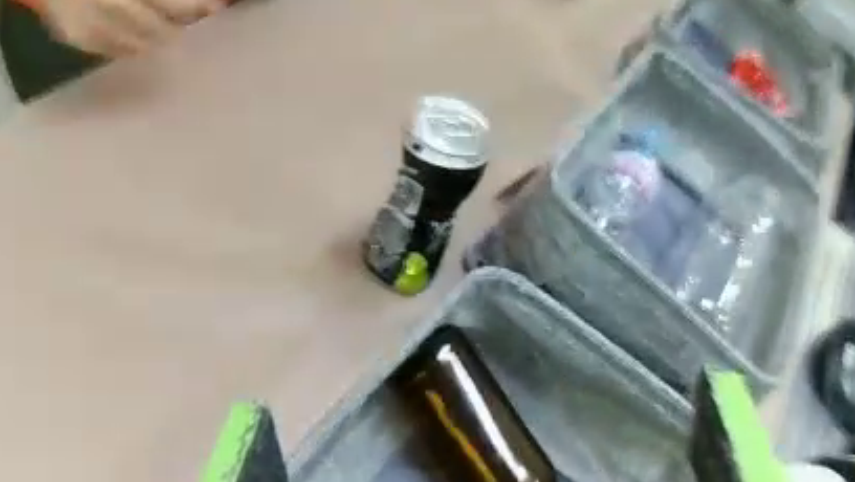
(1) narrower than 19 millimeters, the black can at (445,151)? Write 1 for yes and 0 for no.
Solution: 0
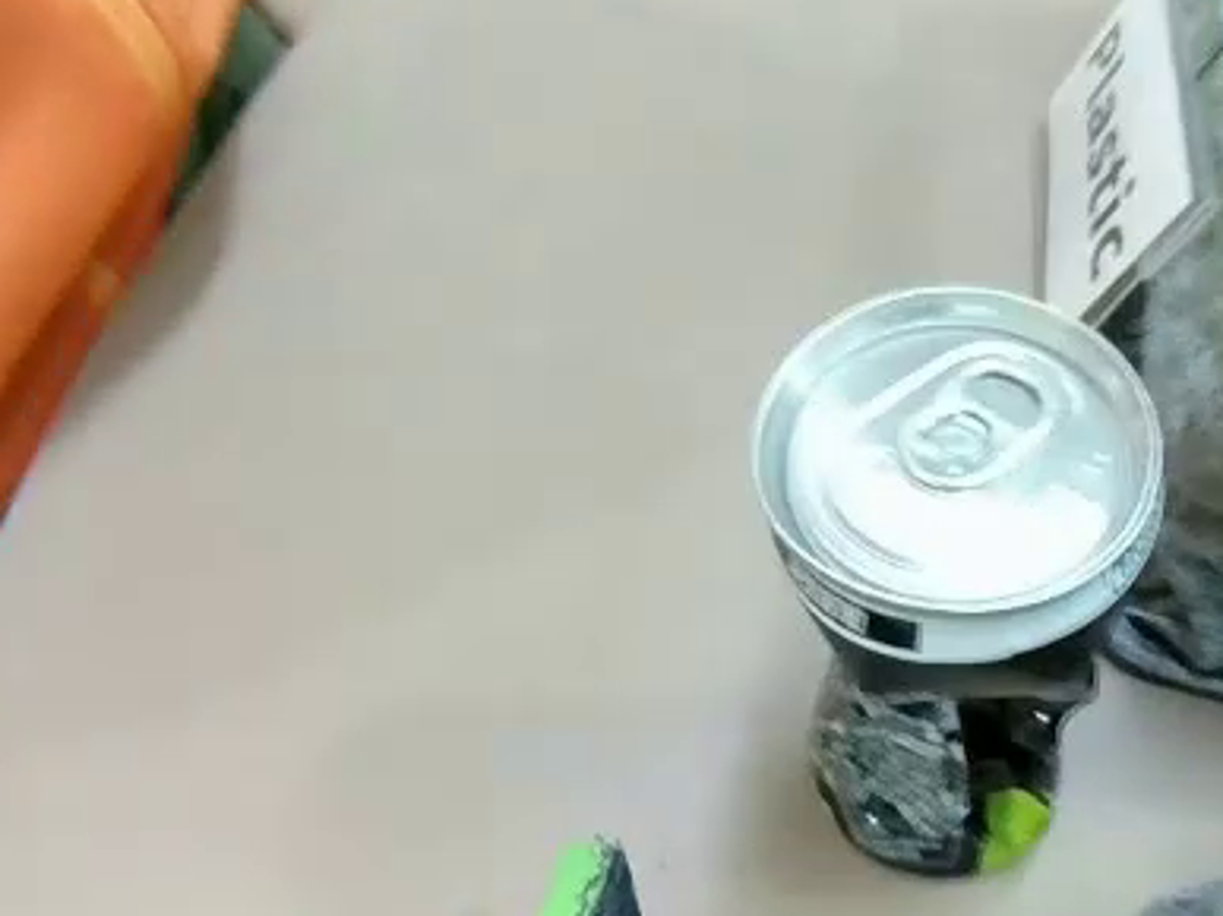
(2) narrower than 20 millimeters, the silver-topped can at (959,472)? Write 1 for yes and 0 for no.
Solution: 0
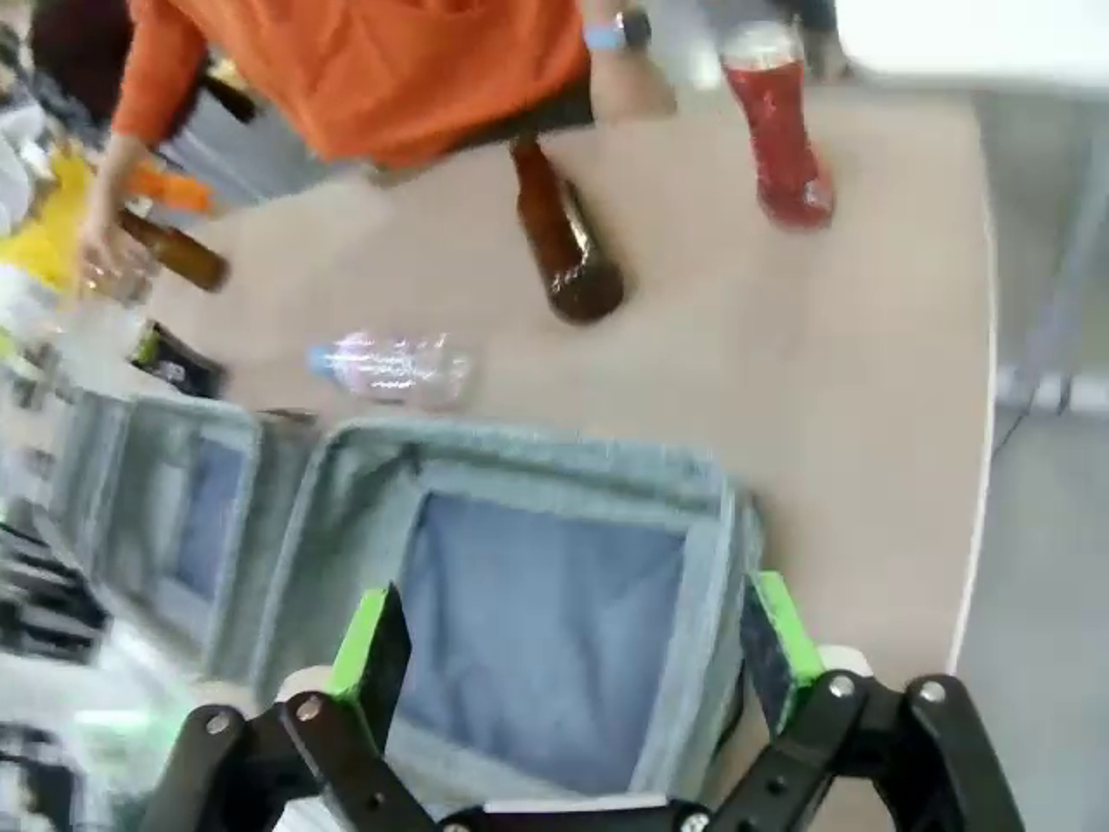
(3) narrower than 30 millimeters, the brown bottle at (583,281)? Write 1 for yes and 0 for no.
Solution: 0
